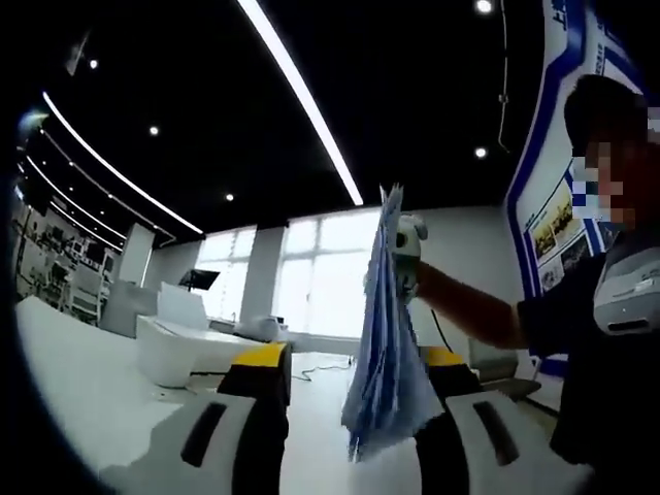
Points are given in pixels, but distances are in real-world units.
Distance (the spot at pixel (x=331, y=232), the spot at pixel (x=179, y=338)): 2.96m
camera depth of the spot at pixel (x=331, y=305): 2.77m
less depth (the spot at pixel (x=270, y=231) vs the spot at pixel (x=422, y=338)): the spot at pixel (x=422, y=338)
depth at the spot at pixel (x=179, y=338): 0.32m
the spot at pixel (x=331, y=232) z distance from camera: 3.25m
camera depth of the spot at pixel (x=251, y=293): 3.12m
